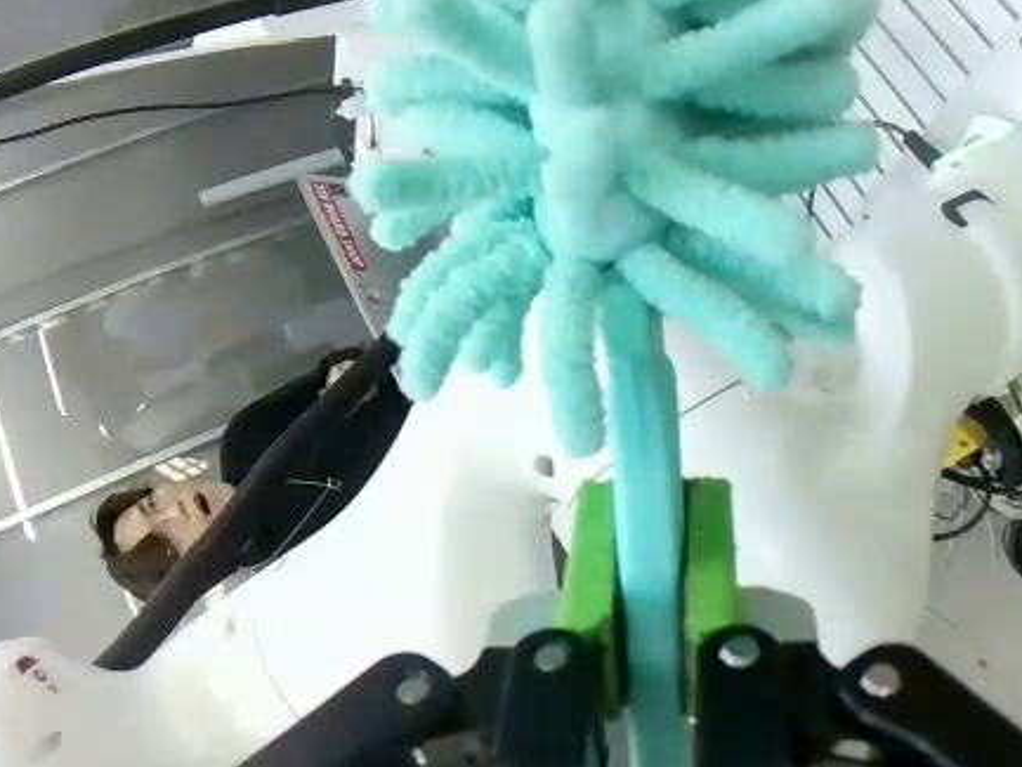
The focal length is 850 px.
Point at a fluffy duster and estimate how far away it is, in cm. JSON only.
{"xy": [607, 60], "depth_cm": 9.9}
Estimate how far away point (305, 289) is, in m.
2.93
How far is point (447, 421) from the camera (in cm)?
34.2
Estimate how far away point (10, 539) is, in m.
2.22
